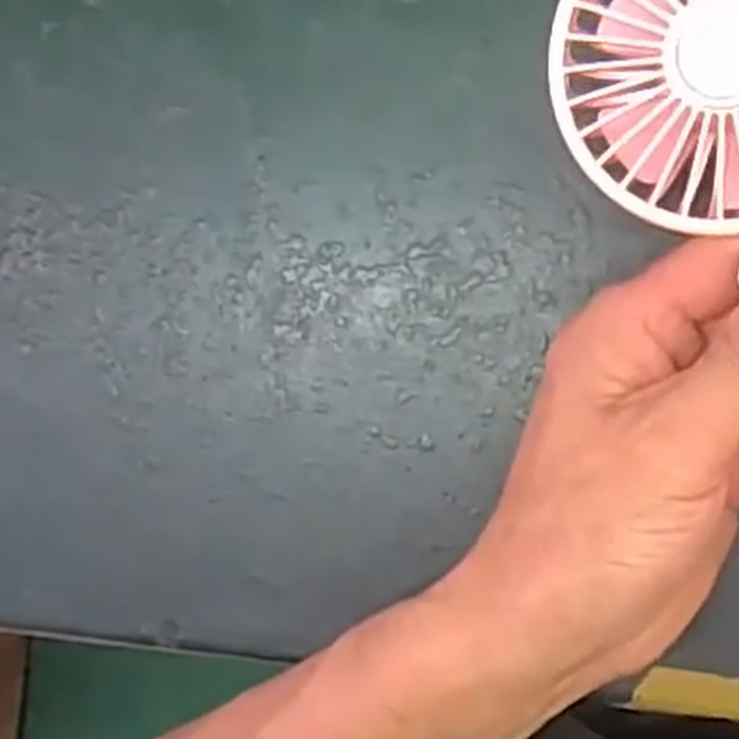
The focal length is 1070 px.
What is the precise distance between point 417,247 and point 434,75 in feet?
0.181

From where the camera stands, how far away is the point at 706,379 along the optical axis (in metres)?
0.257

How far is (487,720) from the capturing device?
29.2 cm

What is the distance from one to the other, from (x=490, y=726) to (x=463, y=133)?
180mm

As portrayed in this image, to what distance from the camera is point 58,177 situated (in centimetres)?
36.8

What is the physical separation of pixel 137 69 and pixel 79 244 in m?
0.062

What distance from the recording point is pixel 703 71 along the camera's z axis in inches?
10.03

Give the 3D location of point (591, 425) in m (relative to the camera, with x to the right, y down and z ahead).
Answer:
(0.056, 0.014, 0.266)

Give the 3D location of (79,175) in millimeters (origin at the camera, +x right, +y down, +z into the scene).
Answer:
(-97, -66, 365)

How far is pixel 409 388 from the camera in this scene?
34.8 cm

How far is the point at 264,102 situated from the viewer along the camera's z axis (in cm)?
35.4

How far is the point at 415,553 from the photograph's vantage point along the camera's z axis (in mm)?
349

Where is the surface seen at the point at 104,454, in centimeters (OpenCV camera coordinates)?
(-8.8, 2.8, 36.6)

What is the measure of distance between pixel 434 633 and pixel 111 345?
0.152m

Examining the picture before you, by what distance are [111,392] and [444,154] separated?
0.446ft

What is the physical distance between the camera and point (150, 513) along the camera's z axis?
1.195ft

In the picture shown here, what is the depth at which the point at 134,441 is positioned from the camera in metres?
0.365

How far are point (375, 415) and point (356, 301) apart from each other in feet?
0.124
